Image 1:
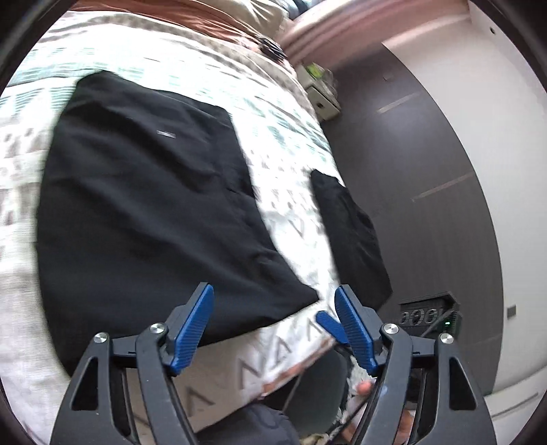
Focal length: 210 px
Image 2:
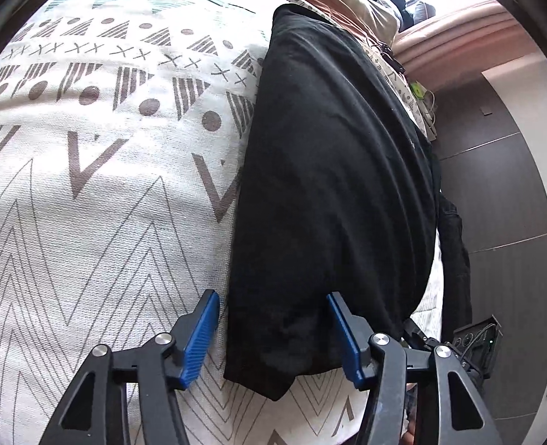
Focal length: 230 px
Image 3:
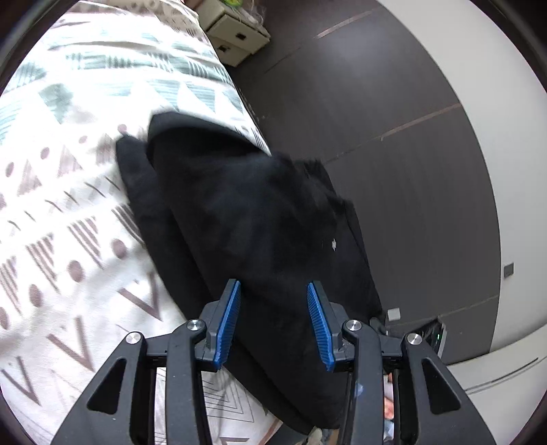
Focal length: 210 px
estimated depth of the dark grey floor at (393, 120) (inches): 30.5
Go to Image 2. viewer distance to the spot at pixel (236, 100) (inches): 5.8
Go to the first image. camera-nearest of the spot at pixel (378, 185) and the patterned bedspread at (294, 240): patterned bedspread at (294, 240)
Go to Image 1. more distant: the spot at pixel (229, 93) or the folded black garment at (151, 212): spot at pixel (229, 93)
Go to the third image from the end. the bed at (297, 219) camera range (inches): 16.0
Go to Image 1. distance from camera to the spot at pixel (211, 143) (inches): 10.3
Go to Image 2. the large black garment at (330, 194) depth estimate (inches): 5.1
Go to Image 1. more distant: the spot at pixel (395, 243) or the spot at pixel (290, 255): spot at pixel (395, 243)
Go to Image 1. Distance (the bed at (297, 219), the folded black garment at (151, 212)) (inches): 11.1
